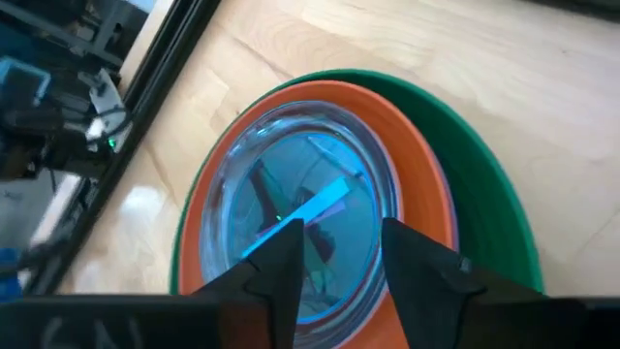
**In the image from the wrist camera, what shift lines the gripper up on the dark green plate at (496, 237)?
(A) 6.2 centimeters to the left, 1.0 centimeters down
(B) 6.2 centimeters to the right, 1.0 centimeters down**
B

**How far should I advance the hand so its fingertips are level with the dark green plate at (496, 237), in centimetres?**
1.0 centimeters.

